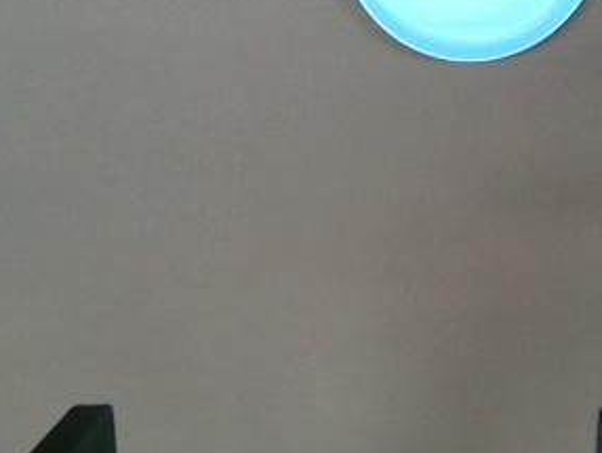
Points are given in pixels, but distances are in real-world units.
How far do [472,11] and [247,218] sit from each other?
239 millimetres

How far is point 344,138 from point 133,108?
0.539ft

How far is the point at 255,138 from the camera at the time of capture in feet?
2.090

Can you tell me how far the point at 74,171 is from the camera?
0.671 metres

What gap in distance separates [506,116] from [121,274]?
13.24 inches

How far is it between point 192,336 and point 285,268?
0.101 metres

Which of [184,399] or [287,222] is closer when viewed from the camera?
[287,222]

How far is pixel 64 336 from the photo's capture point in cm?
72.3

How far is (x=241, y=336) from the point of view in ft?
2.286

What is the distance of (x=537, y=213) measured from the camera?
0.620m

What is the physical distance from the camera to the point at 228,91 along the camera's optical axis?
62.8 cm

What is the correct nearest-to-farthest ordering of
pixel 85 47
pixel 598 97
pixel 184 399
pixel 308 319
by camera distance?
pixel 598 97
pixel 85 47
pixel 308 319
pixel 184 399

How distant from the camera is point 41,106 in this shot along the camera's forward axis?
0.657m

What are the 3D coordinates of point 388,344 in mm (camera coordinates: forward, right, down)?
(678, 73, 96)

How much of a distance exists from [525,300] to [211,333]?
10.19 inches

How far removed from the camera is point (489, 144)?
60.8 centimetres

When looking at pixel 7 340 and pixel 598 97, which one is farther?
pixel 7 340

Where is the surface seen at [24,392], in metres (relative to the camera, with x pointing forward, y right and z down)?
(0.749, -0.233, 0.140)

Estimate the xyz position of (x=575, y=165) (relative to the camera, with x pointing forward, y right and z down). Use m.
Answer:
(0.602, 0.210, -0.046)

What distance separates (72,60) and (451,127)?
294 mm

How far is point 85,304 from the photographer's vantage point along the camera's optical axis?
0.710m

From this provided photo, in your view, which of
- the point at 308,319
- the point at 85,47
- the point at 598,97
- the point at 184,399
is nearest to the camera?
the point at 598,97

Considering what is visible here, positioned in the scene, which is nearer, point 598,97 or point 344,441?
point 598,97
